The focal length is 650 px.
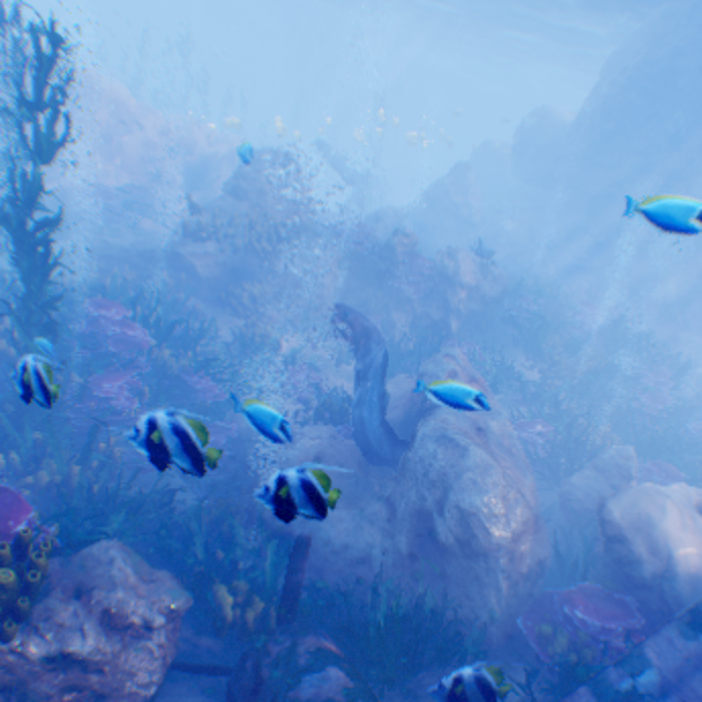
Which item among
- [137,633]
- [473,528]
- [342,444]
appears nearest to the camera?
[137,633]

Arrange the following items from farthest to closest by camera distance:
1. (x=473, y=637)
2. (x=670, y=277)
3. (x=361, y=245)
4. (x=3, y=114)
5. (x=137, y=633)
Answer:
(x=670, y=277) > (x=361, y=245) > (x=3, y=114) > (x=473, y=637) > (x=137, y=633)

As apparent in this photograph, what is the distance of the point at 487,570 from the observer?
893 cm

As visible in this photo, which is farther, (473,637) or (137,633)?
(473,637)

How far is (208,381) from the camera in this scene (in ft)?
45.3

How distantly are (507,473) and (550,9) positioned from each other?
101 ft

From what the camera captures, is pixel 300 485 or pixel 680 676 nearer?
pixel 300 485

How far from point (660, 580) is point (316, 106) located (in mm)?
60445

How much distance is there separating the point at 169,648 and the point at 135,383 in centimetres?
666

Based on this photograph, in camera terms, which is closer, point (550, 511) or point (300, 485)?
point (300, 485)

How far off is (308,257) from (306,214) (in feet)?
9.55

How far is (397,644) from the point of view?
757cm

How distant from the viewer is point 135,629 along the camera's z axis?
6733mm

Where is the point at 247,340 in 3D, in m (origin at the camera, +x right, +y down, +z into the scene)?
(-2.41, -0.13, 16.03)

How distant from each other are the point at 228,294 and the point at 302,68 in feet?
169

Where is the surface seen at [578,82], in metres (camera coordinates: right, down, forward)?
(19.57, -22.32, 57.03)

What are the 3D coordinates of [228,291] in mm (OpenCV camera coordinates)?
(-3055, -1379, 17436)

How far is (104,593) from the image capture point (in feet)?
21.9

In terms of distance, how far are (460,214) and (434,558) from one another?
2316 centimetres

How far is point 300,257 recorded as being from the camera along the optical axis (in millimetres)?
17677

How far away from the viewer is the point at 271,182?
745 inches

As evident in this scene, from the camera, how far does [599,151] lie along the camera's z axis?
29.6 metres

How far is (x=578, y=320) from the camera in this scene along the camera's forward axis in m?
19.7
